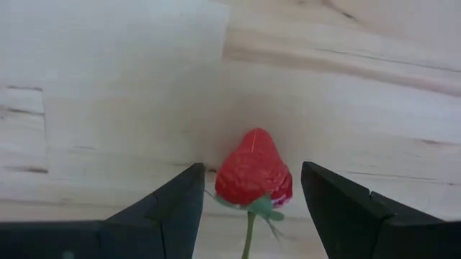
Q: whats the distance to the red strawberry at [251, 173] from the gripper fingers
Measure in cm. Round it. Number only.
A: 2
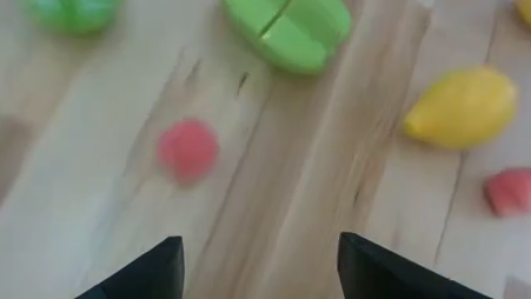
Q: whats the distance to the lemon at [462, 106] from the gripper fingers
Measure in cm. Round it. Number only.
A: 15
